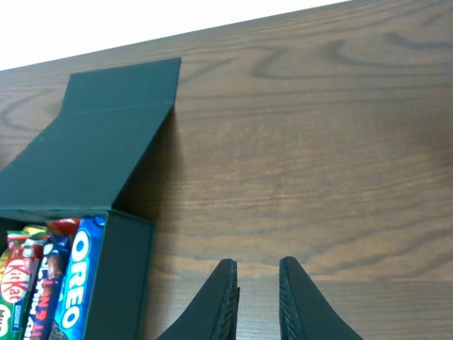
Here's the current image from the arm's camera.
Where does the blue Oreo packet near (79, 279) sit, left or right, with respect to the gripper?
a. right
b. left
b
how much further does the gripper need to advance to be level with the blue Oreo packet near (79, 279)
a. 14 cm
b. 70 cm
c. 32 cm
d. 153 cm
a
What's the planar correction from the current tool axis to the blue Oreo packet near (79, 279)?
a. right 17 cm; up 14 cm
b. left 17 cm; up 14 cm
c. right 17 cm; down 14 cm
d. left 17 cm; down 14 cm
d
